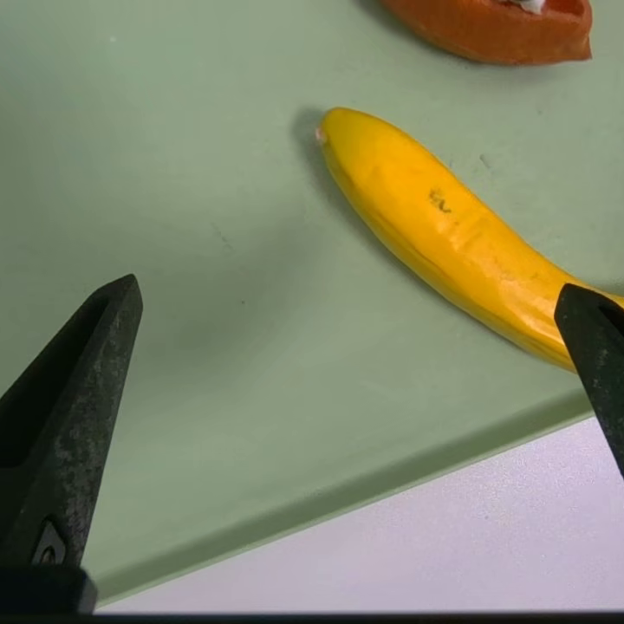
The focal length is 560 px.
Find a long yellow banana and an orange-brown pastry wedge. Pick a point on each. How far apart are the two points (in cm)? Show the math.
Long yellow banana: at (469, 243), depth ~ 19.4 cm
Orange-brown pastry wedge: at (496, 31), depth ~ 19.3 cm
Gap in the image plane ~ 7.4 cm
Depth gap = 19.4 - 19.3 = 0.1 cm
Distance = sqrt(gap in the image plane**2 + depth gap**2) = sqrt(7.4**2 + 0.1**2) = 7.4 cm
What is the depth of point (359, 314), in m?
0.233
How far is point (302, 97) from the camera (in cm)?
22.2
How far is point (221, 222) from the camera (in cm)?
22.7
